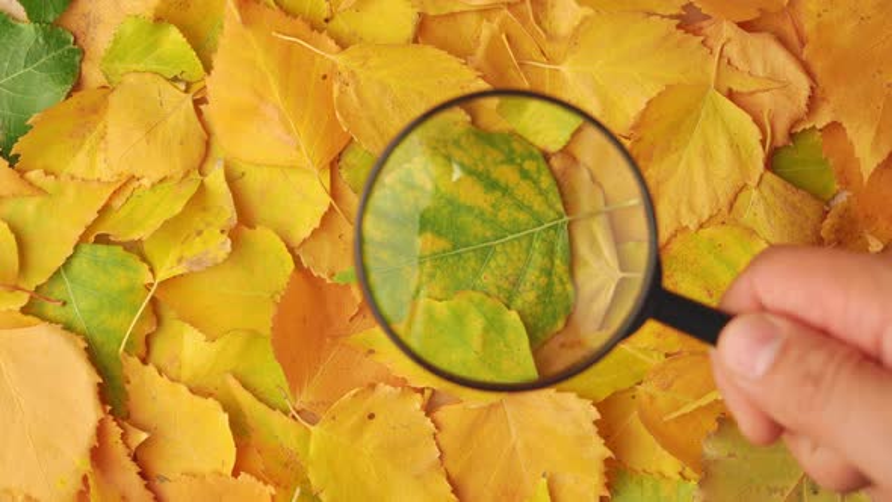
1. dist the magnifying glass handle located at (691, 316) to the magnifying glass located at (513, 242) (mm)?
Looks like 71 mm.
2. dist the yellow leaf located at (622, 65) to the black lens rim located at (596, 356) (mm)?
Looks like 98 mm.
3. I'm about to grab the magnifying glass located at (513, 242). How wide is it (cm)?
Something like 7.1 cm.
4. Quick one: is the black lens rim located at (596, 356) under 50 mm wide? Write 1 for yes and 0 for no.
0
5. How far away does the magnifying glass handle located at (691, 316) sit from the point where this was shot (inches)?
Maybe 11.7 in.
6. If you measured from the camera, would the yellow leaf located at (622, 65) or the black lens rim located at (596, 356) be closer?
The black lens rim is in front.
